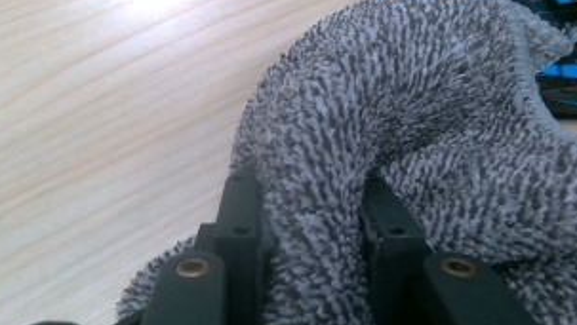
### Where along the depth axis is the grey cloth @ [431, 120], counting from the camera in centimeters? Round it. Leave out the unit.
9

### How far off is the spot at pixel [452, 130] from whoever took this picture in centimeters? Round it. Leave out the unit.
9

### Which is farther from the spot the photo was taken from, the spot at pixel [370, 54] or the spot at pixel [208, 170]?
spot at pixel [208, 170]

